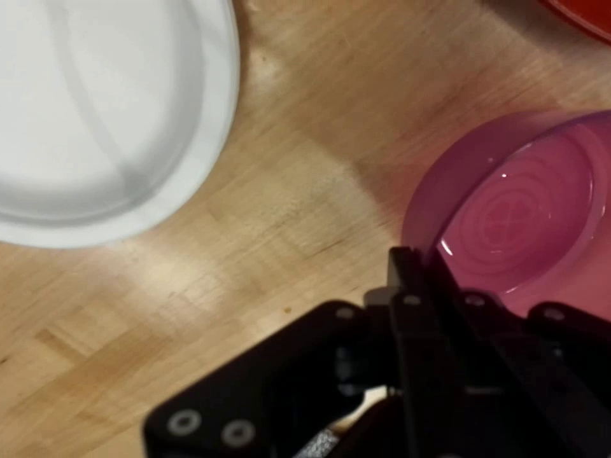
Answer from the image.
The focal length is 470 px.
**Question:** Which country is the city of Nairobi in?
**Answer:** Kenya

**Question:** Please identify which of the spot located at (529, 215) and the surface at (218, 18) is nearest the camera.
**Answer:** surface at (218, 18)

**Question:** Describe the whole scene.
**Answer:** A robot gripper reaches in from the bottom over a light wooden surface, with its tip at the edge of a pink container on the right. A white plate is partly visible in the upper left. The edge of something red shows in the top right corner.

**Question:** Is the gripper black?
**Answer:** Yes, the gripper is mostly black.

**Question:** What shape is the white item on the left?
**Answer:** Round, partly cut off

